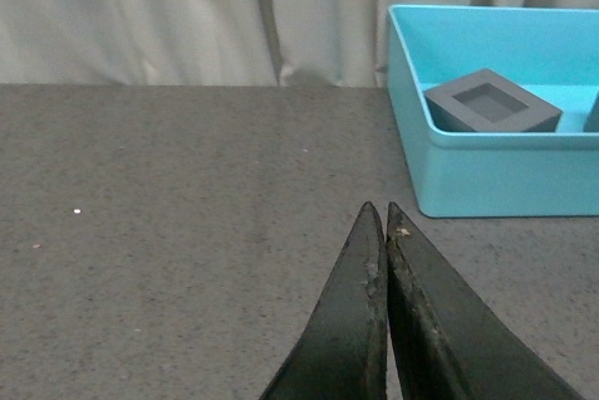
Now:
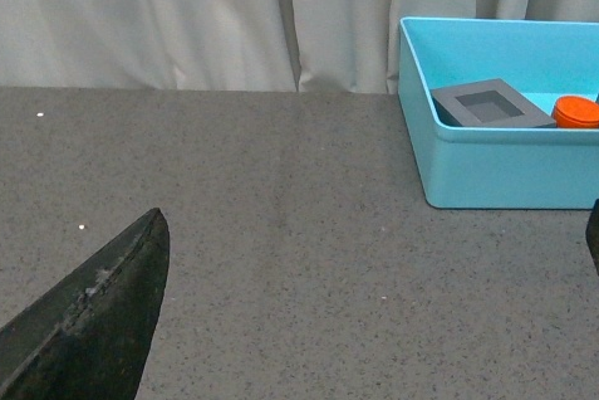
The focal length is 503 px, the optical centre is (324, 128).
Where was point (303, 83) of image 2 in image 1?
[284, 77]
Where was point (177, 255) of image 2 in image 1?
[143, 278]
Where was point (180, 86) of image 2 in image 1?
[150, 81]
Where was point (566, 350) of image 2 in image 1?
[575, 382]
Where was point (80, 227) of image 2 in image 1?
[35, 246]
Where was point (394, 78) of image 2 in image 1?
[383, 70]
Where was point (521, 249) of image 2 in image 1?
[522, 263]
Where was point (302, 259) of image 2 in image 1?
[281, 280]
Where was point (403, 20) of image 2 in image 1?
[392, 9]
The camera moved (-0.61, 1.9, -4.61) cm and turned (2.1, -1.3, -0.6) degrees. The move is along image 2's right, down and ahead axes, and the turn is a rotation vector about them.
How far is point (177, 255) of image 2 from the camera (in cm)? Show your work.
In image 1: (143, 278)
Lens distortion: small
With the camera's turn undone = (143, 278) rotated by (-2.1, 1.3, 0.6) degrees = (152, 295)
Shift in y = 295 − 255 = 40 px
Pixels from centre = 295 − 128 = 167 px
Depth = (focal length × move down − pixels from centre × move ahead) ÷ shift = (503 × 1.9 − 167 × (-4.61)) ÷ 40 = (955.7 − (-769.87)) ÷ 40 = 1725.57 ÷ 40 = 43.1 cm
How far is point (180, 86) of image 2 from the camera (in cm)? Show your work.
In image 1: (150, 81)
Lens distortion: small
With the camera's turn undone = (150, 81) rotated by (-2.1, 1.3, 0.6) degrees = (164, 98)
Shift in x = 164 − 180 = -16 px
Pixels from centre = 164 − 324 = -160 px
Depth = (focal length × move right − pixels from centre × move ahead) ÷ shift = (503 × (-0.61) − (-160) × (-4.61)) ÷ (-16) = (-306.83 − 737.6) ÷ (-16) = -1044.43 ÷ (-16) = 65.3 cm
